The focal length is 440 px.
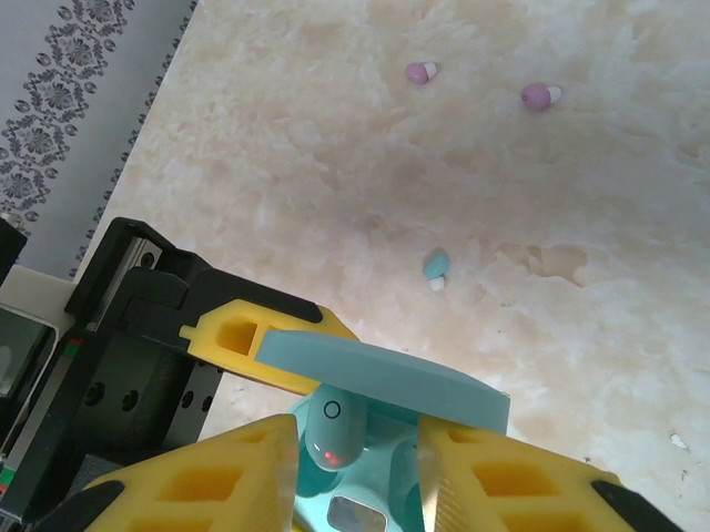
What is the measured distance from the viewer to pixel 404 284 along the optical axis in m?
0.35

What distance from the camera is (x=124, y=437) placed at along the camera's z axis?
0.14 metres

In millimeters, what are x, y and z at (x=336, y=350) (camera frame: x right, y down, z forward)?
(-4, 16, 87)

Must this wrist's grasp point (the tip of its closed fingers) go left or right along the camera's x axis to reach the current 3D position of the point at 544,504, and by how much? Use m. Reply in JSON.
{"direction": "right", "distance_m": 0.025}

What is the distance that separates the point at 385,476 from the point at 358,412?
19 mm

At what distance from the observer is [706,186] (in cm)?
27.8

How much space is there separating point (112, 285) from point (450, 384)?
0.404 feet

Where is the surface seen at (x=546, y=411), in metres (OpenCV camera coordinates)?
(0.128, 0.094, 0.290)

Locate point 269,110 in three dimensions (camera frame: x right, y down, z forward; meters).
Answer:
(-0.092, -0.170, 0.462)

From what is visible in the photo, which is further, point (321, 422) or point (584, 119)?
point (584, 119)

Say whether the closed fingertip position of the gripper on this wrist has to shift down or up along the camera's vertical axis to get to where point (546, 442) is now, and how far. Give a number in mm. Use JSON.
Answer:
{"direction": "down", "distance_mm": 79}

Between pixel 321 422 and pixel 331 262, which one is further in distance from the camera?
pixel 331 262

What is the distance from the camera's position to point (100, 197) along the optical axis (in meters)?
0.61

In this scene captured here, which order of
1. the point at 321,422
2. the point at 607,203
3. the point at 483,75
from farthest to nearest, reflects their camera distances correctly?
the point at 483,75
the point at 607,203
the point at 321,422

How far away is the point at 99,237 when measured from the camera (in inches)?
21.38

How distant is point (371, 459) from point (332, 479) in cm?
1.2

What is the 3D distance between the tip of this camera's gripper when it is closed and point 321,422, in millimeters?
9

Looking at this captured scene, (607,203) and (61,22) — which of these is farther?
(61,22)

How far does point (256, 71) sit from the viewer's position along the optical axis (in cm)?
48.3

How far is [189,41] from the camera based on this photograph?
55.0 cm

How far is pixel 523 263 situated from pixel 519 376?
0.08 metres

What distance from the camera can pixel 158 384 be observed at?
14.8 centimetres

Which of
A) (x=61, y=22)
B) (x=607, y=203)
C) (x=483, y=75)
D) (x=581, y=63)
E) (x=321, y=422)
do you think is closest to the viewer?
(x=321, y=422)

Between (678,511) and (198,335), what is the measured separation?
0.29 metres

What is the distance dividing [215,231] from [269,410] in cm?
19.4

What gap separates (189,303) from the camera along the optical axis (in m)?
0.13

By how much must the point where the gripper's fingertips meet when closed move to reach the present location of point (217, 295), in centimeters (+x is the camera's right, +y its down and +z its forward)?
(-4.2, -2.8, 3.7)
